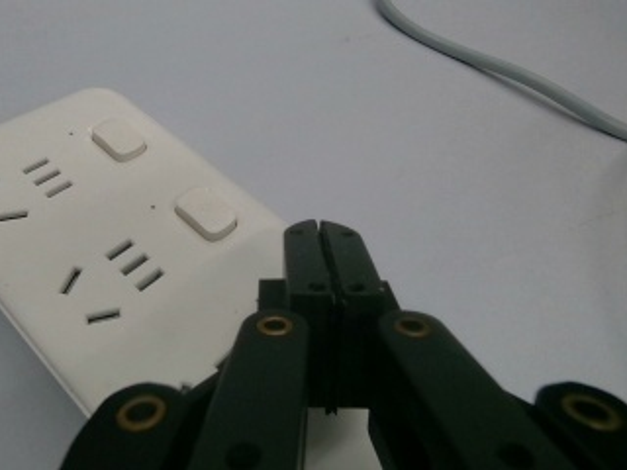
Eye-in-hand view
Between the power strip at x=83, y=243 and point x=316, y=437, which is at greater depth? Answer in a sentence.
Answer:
Of the power strip at x=83, y=243 and point x=316, y=437, the more distant from the viewpoint is the power strip at x=83, y=243.
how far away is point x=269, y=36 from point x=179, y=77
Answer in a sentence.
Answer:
The actual distance between point x=179, y=77 and point x=269, y=36 is close to 6.5 centimetres.
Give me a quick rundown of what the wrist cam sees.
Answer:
A white power strip with sockets and two switches lies on a pale grey surface at the left. A grey cable runs across the upper right. The black gripper is in the foreground with its fingers together.
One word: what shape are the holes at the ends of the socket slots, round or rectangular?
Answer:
Rectangular
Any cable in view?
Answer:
Yes, a grey one.
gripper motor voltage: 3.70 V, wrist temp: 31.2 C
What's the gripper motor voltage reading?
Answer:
The gripper motor voltage is 3.70 V.
